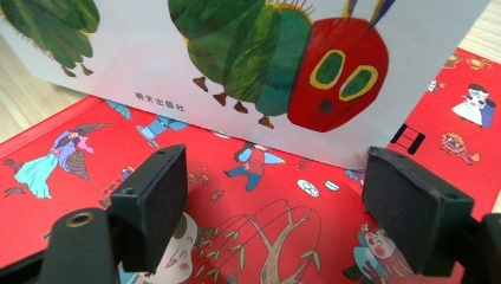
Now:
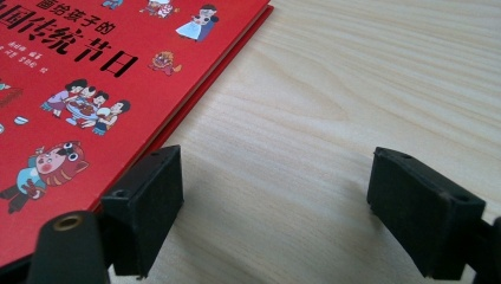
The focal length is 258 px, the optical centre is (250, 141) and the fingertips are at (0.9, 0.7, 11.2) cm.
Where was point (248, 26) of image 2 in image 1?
out of view
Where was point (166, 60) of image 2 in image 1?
[457, 145]
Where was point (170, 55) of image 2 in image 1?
[459, 138]
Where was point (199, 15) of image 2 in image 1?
[470, 96]
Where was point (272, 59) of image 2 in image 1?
out of view
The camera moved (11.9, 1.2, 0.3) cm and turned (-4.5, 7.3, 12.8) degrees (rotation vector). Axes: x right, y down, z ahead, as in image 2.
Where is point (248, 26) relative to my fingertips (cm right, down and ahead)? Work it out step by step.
Match in image 1: out of view, so can't triangulate
Depth by eye: about 14.3 cm
Right of the camera = (x - centre x) * depth / focal length = (248 - 250) * 14.3 / 258 = -0.1 cm
Down from the camera = (y - centre y) * depth / focal length = (26 - 141) * 14.3 / 258 = -6.4 cm
Offset = (right, down, depth) - fingertips = (-0.1, -6.4, 14.3) - (0.9, 0.7, 11.2) = (-1.0, -7.1, 3.1) cm
Between the fingers? no
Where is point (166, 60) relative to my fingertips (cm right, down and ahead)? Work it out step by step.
Match in image 1: (457, 145)
Lens distortion: small
Corrected for the turn = (457, 145) rotated by (4.5, -7.3, -12.8) degrees = (403, 86)
Shift in x = 403 - 166 = 237 px
Pixels from centre = 403 - 250 = 153 px
Depth = (focal length * move right - pixels from centre * move ahead) / shift = (258 * 11.9 - 153 * 0.3) / 237 = (3070.2 - 45.9) / 237 = 3024.3 / 237 = 12.8 cm
Right of the camera = (x - centre x) * depth / focal length = (166 - 250) * 12.8 / 258 = -4.2 cm
Down from the camera = (y - centre y) * depth / focal length = (60 - 141) * 12.8 / 258 = -4.0 cm
Offset = (right, down, depth) - fingertips = (-4.2, -4.0, 12.8) - (0.9, 0.7, 11.2) = (-5.1, -4.7, 1.6) cm
Between the fingers? no
